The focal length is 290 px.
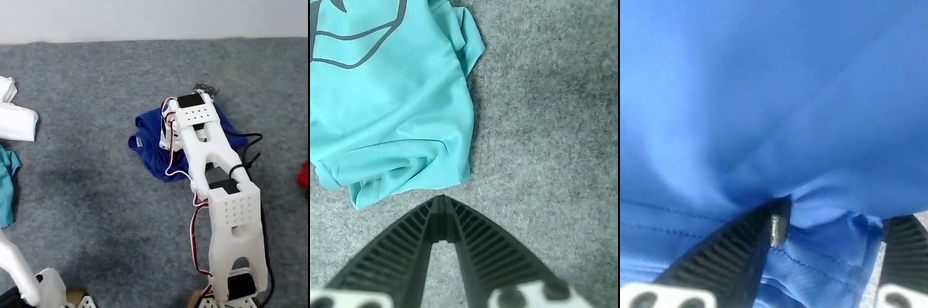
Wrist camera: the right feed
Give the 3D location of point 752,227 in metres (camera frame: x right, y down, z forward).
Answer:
(-0.008, 0.027, 0.107)

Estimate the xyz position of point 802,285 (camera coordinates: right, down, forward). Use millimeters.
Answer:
(12, 56, 123)

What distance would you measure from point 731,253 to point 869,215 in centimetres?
5.6

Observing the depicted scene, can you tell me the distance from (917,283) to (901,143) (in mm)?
45

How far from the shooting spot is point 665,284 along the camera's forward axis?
0.269ft

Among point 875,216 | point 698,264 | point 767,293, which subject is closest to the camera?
point 698,264

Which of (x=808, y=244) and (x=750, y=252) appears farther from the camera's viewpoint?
(x=808, y=244)

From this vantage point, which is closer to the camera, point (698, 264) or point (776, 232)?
point (698, 264)

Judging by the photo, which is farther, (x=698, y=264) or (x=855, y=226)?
(x=855, y=226)

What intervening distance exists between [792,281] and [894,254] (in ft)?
0.167

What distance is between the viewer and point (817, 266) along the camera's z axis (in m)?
0.122

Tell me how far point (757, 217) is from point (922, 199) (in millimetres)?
63

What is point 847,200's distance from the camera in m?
0.111

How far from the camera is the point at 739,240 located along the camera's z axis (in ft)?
0.327

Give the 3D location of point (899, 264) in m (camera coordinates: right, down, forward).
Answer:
(0.038, 0.034, 0.086)

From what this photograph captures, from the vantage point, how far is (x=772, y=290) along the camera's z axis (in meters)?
0.131

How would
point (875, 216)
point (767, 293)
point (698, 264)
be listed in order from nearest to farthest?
point (698, 264), point (875, 216), point (767, 293)

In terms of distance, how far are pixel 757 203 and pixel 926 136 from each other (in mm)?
70

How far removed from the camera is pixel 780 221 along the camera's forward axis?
0.380ft

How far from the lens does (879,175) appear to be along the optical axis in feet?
0.347

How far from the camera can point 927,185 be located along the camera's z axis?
0.338ft

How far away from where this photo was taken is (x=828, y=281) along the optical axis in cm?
12.2
